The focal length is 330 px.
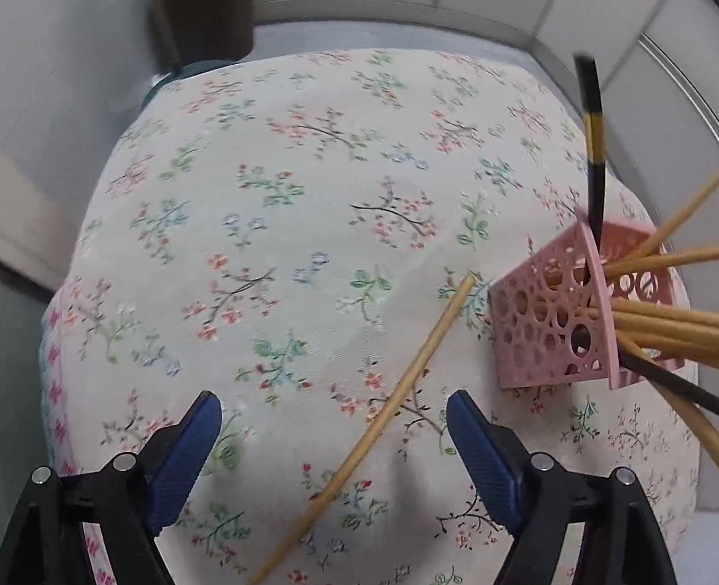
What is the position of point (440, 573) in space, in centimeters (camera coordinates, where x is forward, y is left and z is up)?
(15.8, -6.1, -19.2)

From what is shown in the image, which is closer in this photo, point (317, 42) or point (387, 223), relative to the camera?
point (387, 223)

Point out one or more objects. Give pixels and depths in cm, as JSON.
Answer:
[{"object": "single wooden chopstick", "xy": [372, 433], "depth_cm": 18.6}, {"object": "pink perforated holder", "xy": [549, 324], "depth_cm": 14.5}, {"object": "floral tablecloth", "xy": [283, 202], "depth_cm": 22.4}]

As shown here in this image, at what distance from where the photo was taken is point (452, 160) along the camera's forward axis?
0.838 ft

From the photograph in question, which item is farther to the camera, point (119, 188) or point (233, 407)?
point (119, 188)

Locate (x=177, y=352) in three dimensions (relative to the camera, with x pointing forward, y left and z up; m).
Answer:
(0.187, 0.118, -0.038)

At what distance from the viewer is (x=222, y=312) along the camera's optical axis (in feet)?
0.652

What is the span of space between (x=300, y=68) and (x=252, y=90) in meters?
0.057

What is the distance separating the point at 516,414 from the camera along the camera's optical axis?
202mm

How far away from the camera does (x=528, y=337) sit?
166mm

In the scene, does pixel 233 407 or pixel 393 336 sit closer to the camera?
pixel 233 407

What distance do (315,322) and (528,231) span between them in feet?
0.615

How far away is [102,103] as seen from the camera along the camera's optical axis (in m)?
0.385

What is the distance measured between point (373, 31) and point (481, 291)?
3.210 ft

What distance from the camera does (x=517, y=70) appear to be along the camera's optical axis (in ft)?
1.108

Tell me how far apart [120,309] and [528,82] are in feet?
1.696

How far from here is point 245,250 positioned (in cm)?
21.2

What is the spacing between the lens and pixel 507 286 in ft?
0.622
